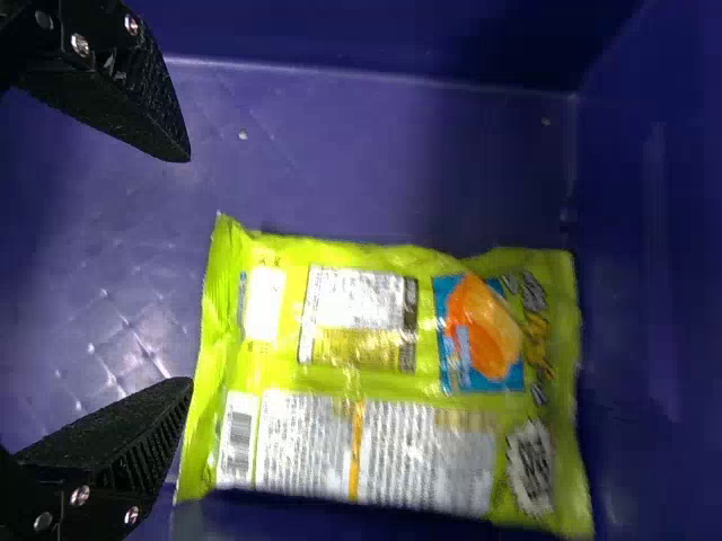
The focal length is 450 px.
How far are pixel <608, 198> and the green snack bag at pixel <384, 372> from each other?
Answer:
Taking depth into account, pixel <608, 198> and the green snack bag at pixel <384, 372> are 0.177 m apart.
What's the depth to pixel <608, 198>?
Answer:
Looking through the camera, pixel <608, 198> is about 0.276 m away.
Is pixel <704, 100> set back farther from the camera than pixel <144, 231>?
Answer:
no
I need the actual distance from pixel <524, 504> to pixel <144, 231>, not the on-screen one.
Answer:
Measured point to point, pixel <524, 504> and pixel <144, 231> are 0.298 m apart.
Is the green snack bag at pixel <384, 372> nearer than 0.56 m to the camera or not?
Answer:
yes
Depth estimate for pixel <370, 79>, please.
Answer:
Pixel <370, 79> appears at a camera distance of 0.337 m.
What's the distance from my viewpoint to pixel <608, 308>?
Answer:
In camera coordinates, pixel <608, 308> has a depth of 0.262 m.
